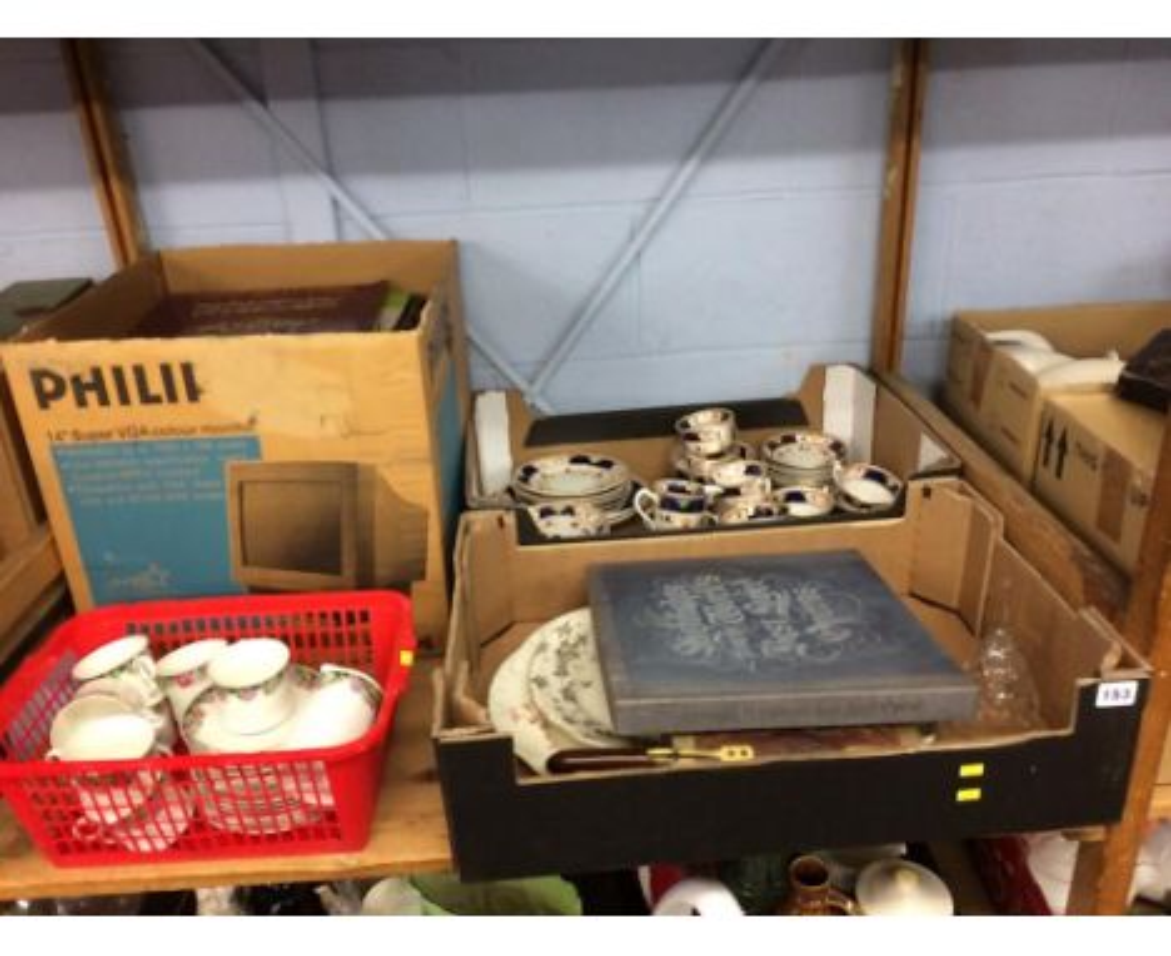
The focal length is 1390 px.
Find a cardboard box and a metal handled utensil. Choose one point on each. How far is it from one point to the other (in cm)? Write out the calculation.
Cardboard box: at (799, 779), depth ≈ 106.9 cm
Metal handled utensil: at (644, 757), depth ≈ 108.2 cm
Gap across the image ≈ 11.9 cm
Depth gap = 108.2 - 106.9 = 1.3 cm
Distance = sqrt(gap across the image^2 + depth gap^2) = sqrt(11.9^2 + 1.3^2) = 12.0 cm
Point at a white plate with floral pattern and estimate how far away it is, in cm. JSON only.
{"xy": [571, 679], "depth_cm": 122.4}
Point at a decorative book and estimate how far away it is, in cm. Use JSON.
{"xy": [766, 646], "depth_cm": 116.4}
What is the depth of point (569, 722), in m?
1.172
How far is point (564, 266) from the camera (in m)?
1.564
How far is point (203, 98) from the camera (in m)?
1.467
